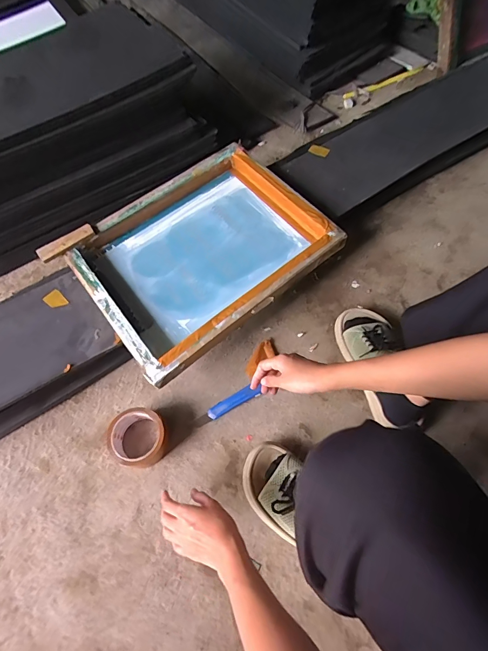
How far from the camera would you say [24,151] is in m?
0.70

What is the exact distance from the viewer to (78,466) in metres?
0.63

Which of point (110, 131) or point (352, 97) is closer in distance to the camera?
point (110, 131)

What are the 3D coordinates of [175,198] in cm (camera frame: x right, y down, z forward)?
(-14.7, -27.3, 77.9)

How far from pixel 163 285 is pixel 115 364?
0.565 feet

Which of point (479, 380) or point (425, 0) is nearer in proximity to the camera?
point (479, 380)

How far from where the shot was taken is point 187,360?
0.61m

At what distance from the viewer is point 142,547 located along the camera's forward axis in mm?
570

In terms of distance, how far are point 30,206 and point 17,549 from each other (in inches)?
25.79

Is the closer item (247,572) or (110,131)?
(247,572)

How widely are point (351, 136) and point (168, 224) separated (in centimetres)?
52.5

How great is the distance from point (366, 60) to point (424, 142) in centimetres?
32.0

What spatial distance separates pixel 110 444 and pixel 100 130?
0.60 meters

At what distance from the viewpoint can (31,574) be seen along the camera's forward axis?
558mm

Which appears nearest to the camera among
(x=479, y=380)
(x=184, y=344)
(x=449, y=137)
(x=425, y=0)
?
(x=479, y=380)

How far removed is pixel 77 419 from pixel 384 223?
763 mm

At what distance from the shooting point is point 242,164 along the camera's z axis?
2.607 ft

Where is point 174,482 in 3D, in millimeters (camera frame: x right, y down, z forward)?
(-118, 264, 607)

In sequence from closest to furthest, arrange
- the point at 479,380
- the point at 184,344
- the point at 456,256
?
the point at 479,380
the point at 184,344
the point at 456,256

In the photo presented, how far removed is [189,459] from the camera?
624 millimetres

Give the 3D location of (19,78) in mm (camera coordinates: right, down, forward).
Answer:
(-435, -478, 699)

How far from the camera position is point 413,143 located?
914 millimetres

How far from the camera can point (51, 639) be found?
1.713ft
